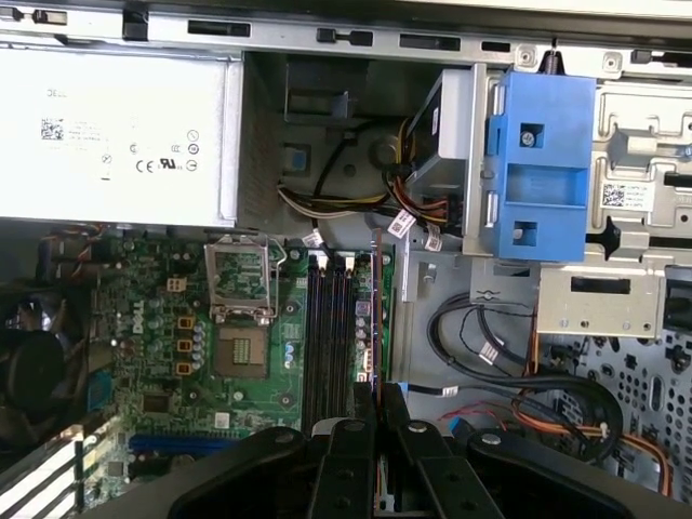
Question: In the camera image, which way should you move to go from the power supply toward the socket, left or right?
Answer: right

Question: Which side of the frame, left or right, holds the blue bracket?
Answer: right

Question: If a gripper meant to grasp the leftmost of the blue bracket or the power supply in the image slipped onto the other one, which did it end up grasping?
Answer: the blue bracket

Question: Would the test x > width / 2 evaluate to true for the socket?
Answer: no

Question: Applying a synthetic depth-of-field filter focused right near the lens, which would lose more detail, the power supply or the socket?
Answer: the socket

Question: Would `dist(the power supply) > dist(the socket)` evaluate to true, with dist measured from the camera?
Answer: no

